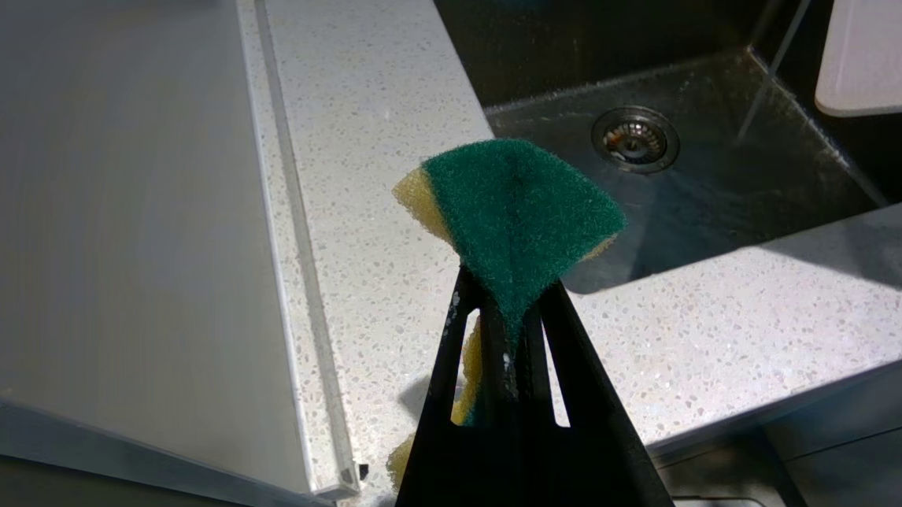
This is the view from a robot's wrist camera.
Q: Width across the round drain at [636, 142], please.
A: Approximately 11.6 cm.
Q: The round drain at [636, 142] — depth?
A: About 68.7 cm.
